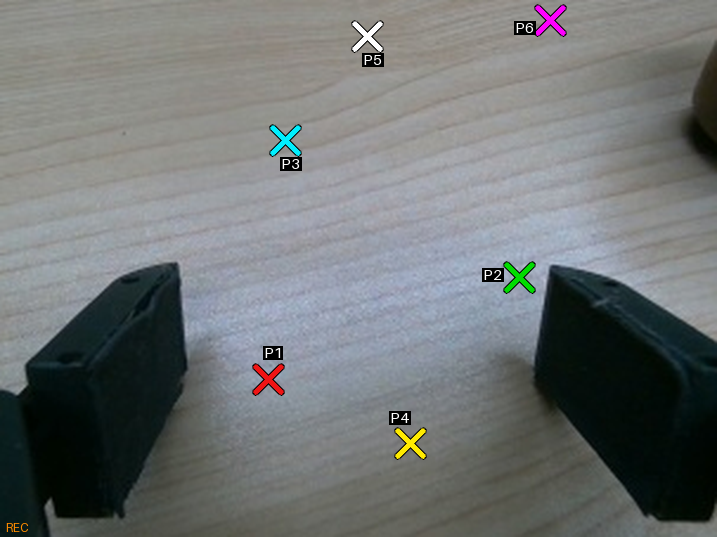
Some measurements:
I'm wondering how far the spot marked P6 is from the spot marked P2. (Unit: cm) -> approx. 9.6 centimeters
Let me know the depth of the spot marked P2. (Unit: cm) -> approx. 12.1 centimeters
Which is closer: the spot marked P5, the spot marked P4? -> the spot marked P4
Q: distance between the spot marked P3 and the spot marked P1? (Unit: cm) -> approx. 6.5 centimeters
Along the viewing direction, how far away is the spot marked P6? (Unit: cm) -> approx. 16.7 centimeters
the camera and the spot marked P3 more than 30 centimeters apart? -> no
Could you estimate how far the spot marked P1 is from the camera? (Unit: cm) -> approx. 10.5 centimeters
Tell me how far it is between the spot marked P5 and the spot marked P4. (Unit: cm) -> approx. 11.9 centimeters
